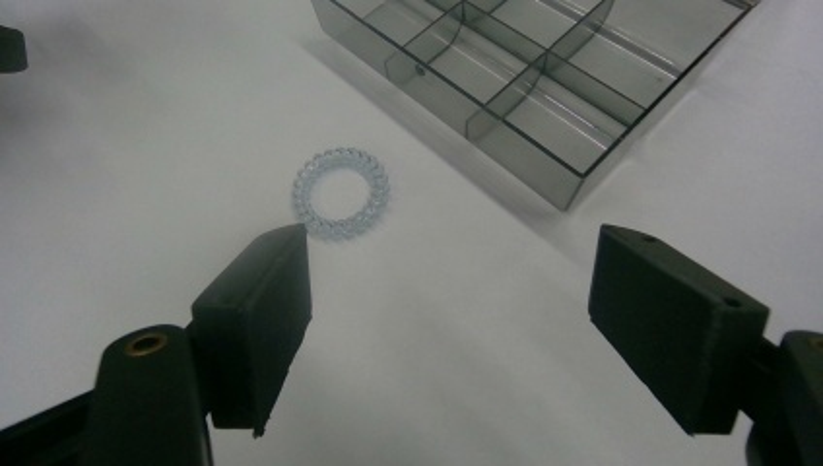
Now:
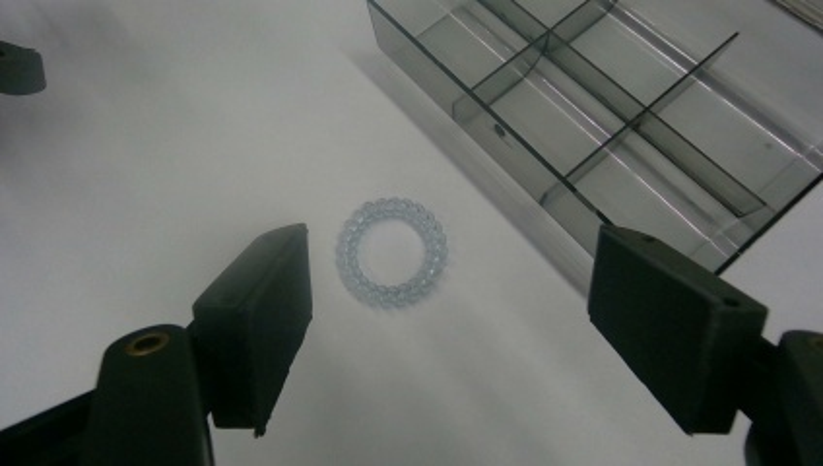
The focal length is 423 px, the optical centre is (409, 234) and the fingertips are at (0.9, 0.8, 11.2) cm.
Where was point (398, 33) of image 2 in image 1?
[344, 15]
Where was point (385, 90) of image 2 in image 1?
[333, 66]
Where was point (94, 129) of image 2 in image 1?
[72, 120]
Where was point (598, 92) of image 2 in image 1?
[515, 50]
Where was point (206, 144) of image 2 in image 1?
[174, 124]
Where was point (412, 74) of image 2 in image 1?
[354, 49]
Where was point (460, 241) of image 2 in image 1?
[401, 178]
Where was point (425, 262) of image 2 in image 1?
[370, 197]
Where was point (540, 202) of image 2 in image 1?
[468, 137]
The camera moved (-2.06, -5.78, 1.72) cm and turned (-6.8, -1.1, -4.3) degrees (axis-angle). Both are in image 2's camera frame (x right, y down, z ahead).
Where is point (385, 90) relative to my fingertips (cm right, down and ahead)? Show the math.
Same point in image 1: (333, 66)
Lens distortion: small
Corrected for the turn = (333, 66) rotated by (6.8, 1.1, 4.3) degrees = (353, 0)
Disparity in y = 0 - 90 = -90 px
Pixels from centre = 0 - 234 = -234 px
Depth = (focal length × move down - pixels from centre × move ahead) / disparity = (423 × (-5.78) - (-234) × 1.72) / (-90) = (-2444.94 - (-402.48)) / (-90) = -2042.46 / (-90) = 22.7 cm
Right of the camera = (x - centre x) × depth / focal length = (385 - 409) × 22.7 / 423 = -1.3 cm
Down from the camera = (y - centre y) × depth / focal length = (90 - 234) × 22.7 / 423 = -7.7 cm
Offset = (right, down, depth) - fingertips = (-1.3, -7.7, 22.7) - (0.9, 0.8, 11.2) = (-2.2, -8.5, 11.5) cm
Would the fingertips close on that exact spot? no
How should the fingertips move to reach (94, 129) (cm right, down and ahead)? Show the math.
Same point in image 1: (72, 120)
Lens distortion: small
Corrected for the turn = (72, 120) rotated by (6.8, 1.1, 4.3) degrees = (82, 40)
Disparity in y = 40 - 129 = -89 px
Pixels from centre = 40 - 234 = -194 px
Depth = (focal length × move down - pixels from centre × move ahead) / disparity = (423 × (-5.78) - (-194) × 1.72) / (-89) = (-2444.94 - (-333.68)) / (-89) = -2111.26 / (-89) = 23.7 cm
Right of the camera ≈ -17.9 cm
Down from the camera ≈ -6.0 cm
Offset = (right, down, depth) - fingertips = (-17.9, -6.0, 23.7) - (0.9, 0.8, 11.2) = (-18.8, -6.8, 12.5) cm
Would the fingertips close on that exact spot? no
